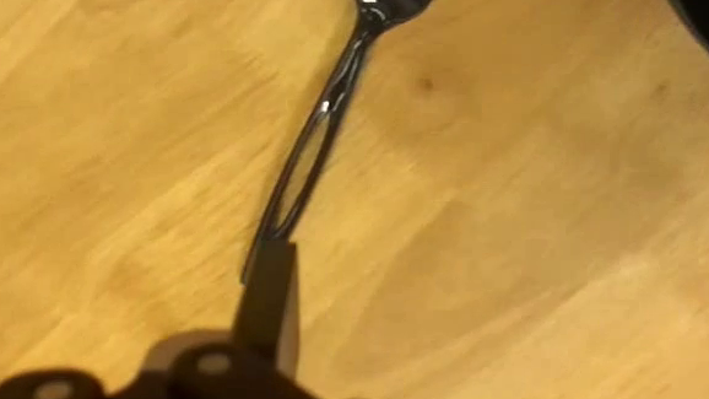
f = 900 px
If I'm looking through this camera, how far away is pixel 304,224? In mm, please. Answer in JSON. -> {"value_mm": 356}
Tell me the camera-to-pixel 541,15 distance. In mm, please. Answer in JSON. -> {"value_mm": 328}
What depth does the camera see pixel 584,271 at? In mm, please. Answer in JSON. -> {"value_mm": 389}
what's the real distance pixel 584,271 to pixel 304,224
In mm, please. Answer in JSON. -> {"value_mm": 126}
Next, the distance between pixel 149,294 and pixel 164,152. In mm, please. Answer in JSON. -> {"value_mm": 63}
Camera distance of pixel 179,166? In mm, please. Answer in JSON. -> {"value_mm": 336}
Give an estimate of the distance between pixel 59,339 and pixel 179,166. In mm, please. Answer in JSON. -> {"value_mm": 92}
